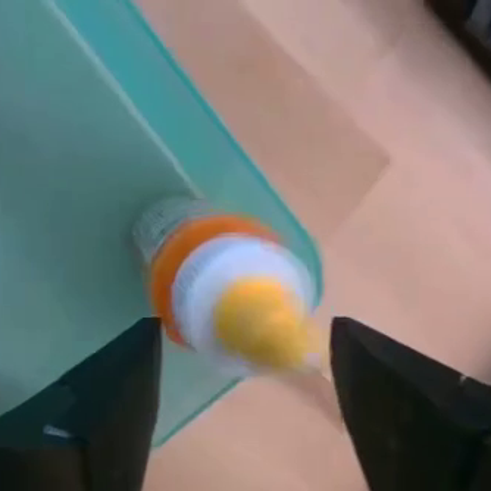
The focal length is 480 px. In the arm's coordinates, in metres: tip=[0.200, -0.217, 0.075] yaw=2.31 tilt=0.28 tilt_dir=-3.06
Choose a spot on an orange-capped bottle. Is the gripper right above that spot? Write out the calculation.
Orange-capped bottle: pixel (221, 293)
Where the gripper would land: (258, 345)
Gap right in the picture ≈ -0.011 m
Gap up in the picture ≈ 0.015 m
Picture right, in the arm's axes = (cos(yaw), sin(yaw)) = (cos(2.31), sin(2.31)) = (-0.674, 0.739)
Picture up, in the arm's axes = (-sin(yaw), cos(yaw)) = (-0.739, -0.674)
Move = gap right * picture right + gap up * picture up = -0.011 * (-0.674, 0.739) + 0.015 * (-0.739, -0.674) = (-0.004, -0.018) m
Target = tip + move = (0.200, -0.217) + (-0.004, -0.018) = (0.196, -0.235) m
Distance to move = sqrt((-0.004)^2 + (-0.018)^2) = 0.018 m
Lined up (within 0.02 m)? 0.018 < 0.02, so yes
